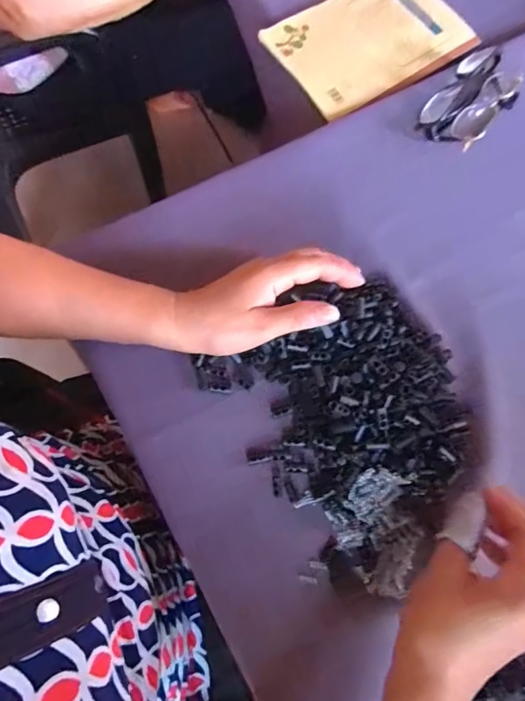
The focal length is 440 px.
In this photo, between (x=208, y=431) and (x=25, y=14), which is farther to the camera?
(x=25, y=14)

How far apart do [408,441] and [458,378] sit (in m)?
0.078

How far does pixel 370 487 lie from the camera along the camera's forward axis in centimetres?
35.8

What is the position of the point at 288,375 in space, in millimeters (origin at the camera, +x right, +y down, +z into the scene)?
(22, 22, 381)

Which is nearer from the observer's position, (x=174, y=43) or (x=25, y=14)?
(x=25, y=14)

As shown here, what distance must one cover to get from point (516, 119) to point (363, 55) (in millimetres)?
178

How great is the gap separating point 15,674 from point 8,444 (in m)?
0.110

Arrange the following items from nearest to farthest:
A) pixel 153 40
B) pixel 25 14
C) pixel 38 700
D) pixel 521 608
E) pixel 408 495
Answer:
pixel 38 700 < pixel 521 608 < pixel 408 495 < pixel 25 14 < pixel 153 40

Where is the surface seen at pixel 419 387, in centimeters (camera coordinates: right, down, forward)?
(12.9, 3.2, 37.7)

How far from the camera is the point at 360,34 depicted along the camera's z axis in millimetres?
531

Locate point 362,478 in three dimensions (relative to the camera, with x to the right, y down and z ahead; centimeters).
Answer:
(7.9, 10.4, 35.9)

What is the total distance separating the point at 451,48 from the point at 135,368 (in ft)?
1.696

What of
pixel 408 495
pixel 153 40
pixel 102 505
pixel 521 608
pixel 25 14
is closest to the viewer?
pixel 521 608

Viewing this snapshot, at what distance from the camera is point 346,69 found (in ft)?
1.689

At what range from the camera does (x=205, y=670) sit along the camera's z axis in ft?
1.289

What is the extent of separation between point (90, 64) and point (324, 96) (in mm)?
376

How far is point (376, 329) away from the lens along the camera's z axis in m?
0.392

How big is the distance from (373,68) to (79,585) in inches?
22.52

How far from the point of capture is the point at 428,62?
0.538 metres

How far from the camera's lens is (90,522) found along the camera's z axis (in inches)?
12.10

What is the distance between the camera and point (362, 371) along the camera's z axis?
37.6 cm

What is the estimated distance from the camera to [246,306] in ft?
1.080
